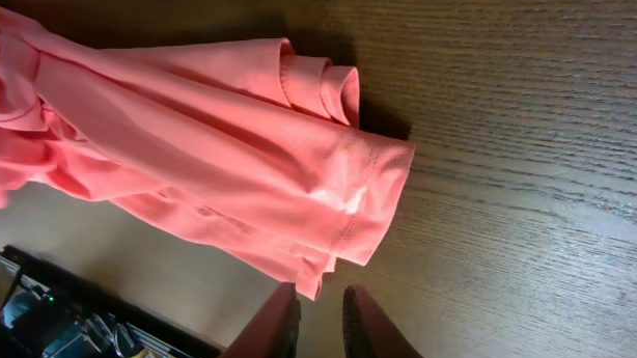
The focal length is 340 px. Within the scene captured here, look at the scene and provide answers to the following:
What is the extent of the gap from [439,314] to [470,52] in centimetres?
16.1

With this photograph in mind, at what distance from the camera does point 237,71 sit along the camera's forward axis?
0.499 ft

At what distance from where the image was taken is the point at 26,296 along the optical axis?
1.867 ft

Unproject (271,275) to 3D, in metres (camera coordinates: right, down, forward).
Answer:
(-0.035, 0.071, 0.249)

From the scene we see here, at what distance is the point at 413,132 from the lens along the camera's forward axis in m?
0.15

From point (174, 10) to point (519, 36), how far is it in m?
0.16

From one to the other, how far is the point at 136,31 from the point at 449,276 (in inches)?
9.05

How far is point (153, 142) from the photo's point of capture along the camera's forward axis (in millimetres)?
191

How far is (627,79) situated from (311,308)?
24.1 cm

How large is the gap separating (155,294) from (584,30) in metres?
0.47

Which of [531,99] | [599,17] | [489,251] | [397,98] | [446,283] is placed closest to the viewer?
[599,17]

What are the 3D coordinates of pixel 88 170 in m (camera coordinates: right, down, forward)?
(-0.169, -0.006, 0.246)

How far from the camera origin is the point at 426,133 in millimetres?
151

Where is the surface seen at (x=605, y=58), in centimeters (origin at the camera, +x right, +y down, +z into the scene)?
(9.6, -4.0, 11.0)

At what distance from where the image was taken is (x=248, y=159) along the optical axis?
0.17 metres

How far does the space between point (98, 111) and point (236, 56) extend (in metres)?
0.10

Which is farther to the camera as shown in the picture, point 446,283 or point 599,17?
point 446,283

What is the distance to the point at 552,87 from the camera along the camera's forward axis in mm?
121

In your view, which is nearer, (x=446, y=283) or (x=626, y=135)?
(x=626, y=135)

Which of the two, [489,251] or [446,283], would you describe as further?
[446,283]

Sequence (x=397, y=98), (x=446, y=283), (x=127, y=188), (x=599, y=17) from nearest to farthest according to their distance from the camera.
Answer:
(x=599, y=17) → (x=397, y=98) → (x=446, y=283) → (x=127, y=188)

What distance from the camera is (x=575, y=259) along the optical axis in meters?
0.15

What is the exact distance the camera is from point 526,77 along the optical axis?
12.3 cm
